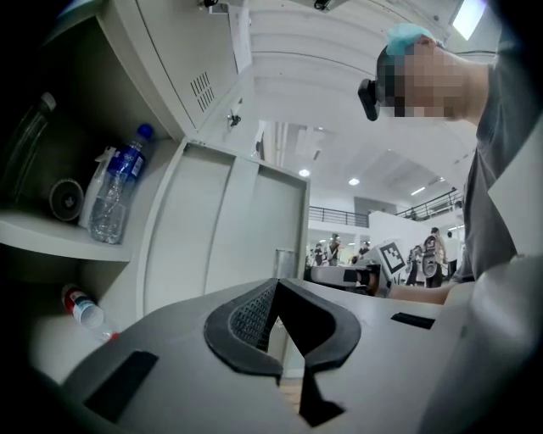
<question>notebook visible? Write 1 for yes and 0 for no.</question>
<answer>0</answer>
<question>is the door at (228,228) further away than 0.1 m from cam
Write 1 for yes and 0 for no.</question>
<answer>1</answer>
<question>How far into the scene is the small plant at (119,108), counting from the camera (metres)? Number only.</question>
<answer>small plant not found</answer>
